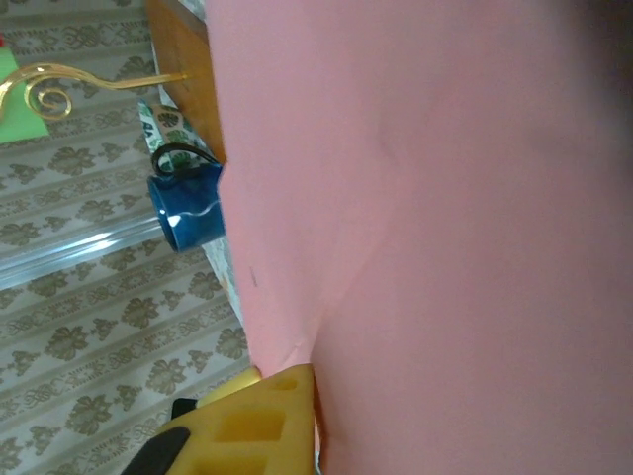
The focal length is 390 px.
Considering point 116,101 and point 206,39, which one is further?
point 116,101

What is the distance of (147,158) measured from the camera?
2.406 feet

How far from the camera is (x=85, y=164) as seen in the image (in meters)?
0.670

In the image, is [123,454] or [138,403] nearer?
[123,454]

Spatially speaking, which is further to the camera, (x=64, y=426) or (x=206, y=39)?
(x=64, y=426)

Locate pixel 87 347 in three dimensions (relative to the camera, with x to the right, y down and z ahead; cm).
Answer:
(-43.7, 20.8, 72.0)

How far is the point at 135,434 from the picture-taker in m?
0.662

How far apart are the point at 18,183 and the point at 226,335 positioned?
1.473 ft

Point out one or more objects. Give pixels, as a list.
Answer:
- pink sheet [445,219]

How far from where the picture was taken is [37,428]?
639 millimetres

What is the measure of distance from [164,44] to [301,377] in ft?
1.478

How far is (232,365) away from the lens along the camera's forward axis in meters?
0.756

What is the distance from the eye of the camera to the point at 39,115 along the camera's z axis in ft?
1.173

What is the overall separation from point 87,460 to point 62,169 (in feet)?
1.601

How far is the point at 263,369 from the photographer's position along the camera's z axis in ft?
0.658

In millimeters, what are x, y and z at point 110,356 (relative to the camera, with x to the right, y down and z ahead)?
(-393, 225, 720)

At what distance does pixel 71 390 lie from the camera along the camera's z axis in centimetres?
67.8

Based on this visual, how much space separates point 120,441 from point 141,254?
0.366 metres
